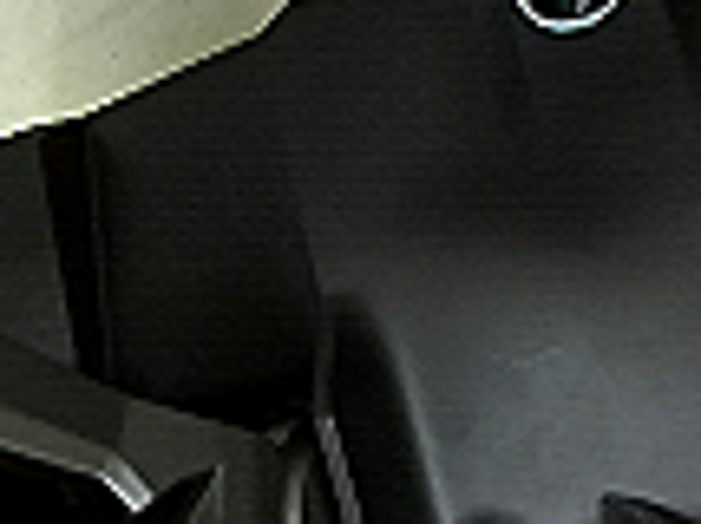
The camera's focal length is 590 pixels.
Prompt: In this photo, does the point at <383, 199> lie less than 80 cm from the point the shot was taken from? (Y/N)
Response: Y

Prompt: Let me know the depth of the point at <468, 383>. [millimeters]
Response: 317 mm

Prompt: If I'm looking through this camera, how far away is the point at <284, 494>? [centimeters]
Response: 27.6 cm

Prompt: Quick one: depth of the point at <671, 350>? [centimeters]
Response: 29.1 cm

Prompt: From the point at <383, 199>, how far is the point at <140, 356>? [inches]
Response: 8.8 in

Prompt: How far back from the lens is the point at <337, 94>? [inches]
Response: 13.3 in

